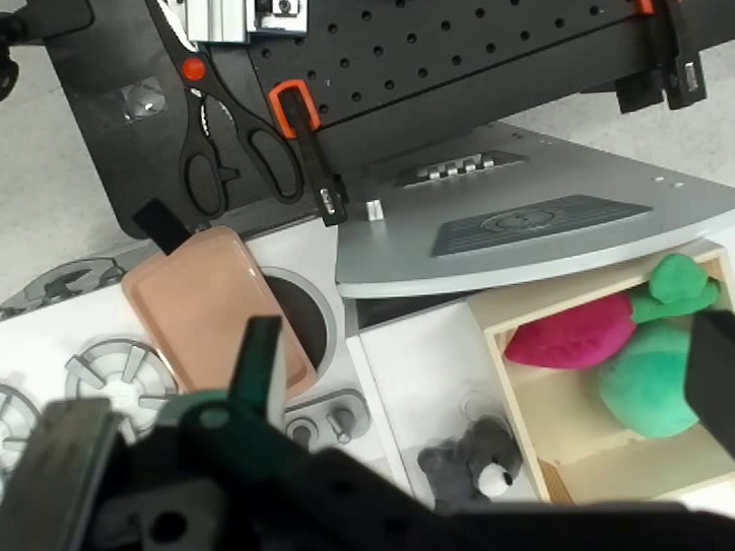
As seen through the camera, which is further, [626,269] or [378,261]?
[378,261]

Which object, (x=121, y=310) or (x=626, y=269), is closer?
(x=626, y=269)

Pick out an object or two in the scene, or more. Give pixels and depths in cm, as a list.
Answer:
- green plushie (646, 386): 41.4 cm
- grey plush (473, 463): 45.9 cm
- wooden box (635, 479): 45.2 cm
- pink plush (574, 333): 41.2 cm

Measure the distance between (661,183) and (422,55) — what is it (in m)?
0.188

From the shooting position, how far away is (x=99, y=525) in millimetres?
97

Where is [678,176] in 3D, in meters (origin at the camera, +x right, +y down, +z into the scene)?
(0.218, -0.070, 0.524)

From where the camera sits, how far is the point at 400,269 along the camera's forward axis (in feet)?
1.480

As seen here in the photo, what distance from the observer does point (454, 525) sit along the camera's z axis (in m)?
0.086

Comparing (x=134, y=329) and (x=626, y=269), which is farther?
(x=134, y=329)

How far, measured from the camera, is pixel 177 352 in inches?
34.36

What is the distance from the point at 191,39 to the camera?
49.1cm

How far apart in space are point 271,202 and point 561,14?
0.580 meters

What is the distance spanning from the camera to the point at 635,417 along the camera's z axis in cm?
42.6

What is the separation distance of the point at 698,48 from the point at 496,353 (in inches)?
11.80

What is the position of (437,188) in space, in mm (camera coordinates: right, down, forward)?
(65, -82, 695)

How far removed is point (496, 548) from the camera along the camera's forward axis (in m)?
0.084

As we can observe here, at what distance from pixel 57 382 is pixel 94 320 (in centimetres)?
9.2

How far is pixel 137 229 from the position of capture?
0.581 m
